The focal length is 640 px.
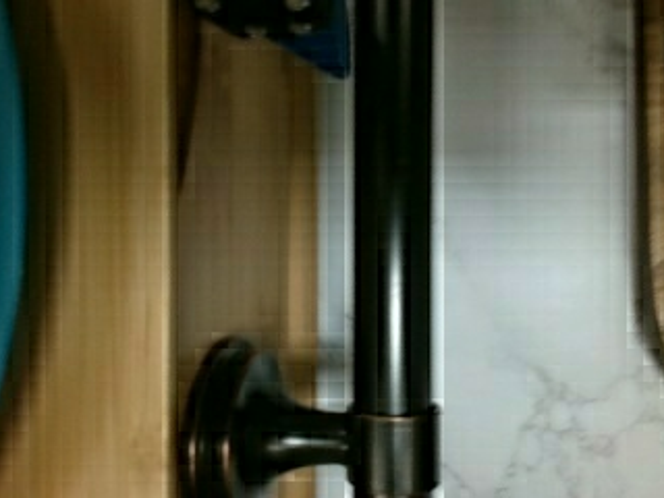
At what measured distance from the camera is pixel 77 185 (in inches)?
5.46

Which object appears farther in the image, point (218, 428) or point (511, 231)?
point (511, 231)

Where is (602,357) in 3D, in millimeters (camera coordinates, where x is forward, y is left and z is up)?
(237, -102, -41)

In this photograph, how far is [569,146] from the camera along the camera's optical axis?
23.9cm

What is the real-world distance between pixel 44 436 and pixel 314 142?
15.0 centimetres

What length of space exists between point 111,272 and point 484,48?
0.17m

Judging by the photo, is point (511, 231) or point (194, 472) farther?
point (511, 231)

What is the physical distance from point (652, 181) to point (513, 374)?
3.47 inches

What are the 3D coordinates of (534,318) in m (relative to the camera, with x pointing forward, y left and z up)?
(0.243, -0.078, -0.027)

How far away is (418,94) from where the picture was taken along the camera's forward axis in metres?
0.17

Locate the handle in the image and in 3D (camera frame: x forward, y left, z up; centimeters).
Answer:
(393, 206), at (16.4, -1.6, 1.1)

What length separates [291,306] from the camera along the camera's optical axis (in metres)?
0.23

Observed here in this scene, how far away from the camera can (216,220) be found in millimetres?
171

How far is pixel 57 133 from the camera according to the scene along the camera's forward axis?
140mm

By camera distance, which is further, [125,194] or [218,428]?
[218,428]

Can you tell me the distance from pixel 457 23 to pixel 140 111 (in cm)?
15.6

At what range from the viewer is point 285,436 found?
168 millimetres

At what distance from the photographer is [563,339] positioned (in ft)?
0.79
